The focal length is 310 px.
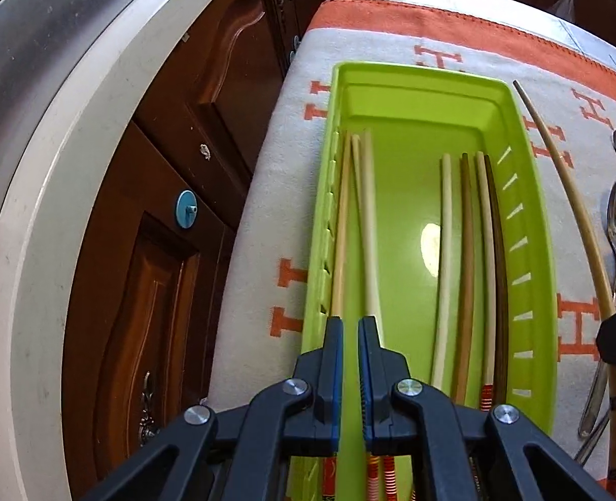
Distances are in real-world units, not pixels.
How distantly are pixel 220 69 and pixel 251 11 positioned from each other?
0.130 meters

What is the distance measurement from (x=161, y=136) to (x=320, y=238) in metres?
0.183

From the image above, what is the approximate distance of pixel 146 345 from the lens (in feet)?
0.769

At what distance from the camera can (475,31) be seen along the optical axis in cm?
23.7

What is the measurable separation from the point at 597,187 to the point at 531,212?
0.124 meters

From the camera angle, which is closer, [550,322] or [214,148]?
[550,322]

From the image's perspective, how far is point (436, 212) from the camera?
0.588 ft

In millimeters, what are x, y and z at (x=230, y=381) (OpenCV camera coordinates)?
(-46, 76, 166)

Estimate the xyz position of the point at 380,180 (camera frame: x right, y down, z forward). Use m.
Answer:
(0.045, -0.044, 0.190)

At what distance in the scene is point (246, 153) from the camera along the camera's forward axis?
419 millimetres

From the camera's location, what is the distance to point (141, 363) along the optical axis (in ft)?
0.742

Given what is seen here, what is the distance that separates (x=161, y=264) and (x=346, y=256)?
0.183m

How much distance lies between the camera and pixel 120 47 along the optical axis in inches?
5.50

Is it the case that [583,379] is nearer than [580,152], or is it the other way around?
[583,379]

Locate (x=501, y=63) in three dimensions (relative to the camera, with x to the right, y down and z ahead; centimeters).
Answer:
(18.0, -18.2, 21.8)

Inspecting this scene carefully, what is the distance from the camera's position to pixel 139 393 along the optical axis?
21.7 cm

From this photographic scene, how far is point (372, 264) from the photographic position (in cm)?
17.0

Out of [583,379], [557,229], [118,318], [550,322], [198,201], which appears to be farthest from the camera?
[198,201]

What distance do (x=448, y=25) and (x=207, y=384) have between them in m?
0.492

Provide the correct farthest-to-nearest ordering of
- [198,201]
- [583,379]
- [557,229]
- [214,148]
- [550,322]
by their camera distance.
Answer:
[214,148]
[198,201]
[557,229]
[583,379]
[550,322]

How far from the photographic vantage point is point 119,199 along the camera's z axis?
19.3 centimetres

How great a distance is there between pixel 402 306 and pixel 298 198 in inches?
3.60

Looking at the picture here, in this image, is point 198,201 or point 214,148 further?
point 214,148
